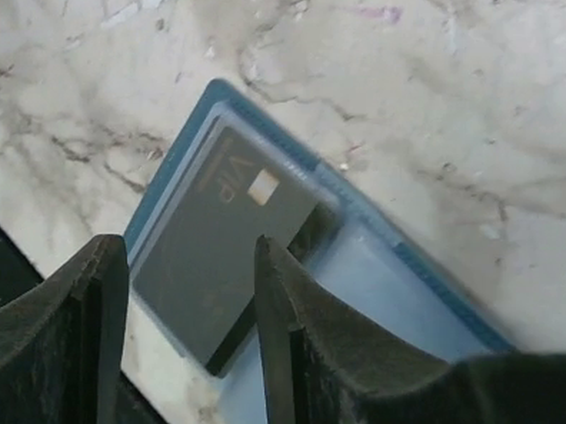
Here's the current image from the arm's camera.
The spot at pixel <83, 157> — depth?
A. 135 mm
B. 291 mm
B. 291 mm
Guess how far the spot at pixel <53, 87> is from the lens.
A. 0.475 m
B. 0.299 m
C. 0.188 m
B. 0.299 m
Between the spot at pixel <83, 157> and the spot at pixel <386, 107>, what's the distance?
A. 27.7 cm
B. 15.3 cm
B. 15.3 cm
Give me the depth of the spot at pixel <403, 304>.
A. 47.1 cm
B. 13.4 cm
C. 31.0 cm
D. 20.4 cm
D. 20.4 cm
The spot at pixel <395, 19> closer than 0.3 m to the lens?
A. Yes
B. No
A. Yes
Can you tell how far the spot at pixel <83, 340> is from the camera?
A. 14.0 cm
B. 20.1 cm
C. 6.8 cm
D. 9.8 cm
D. 9.8 cm
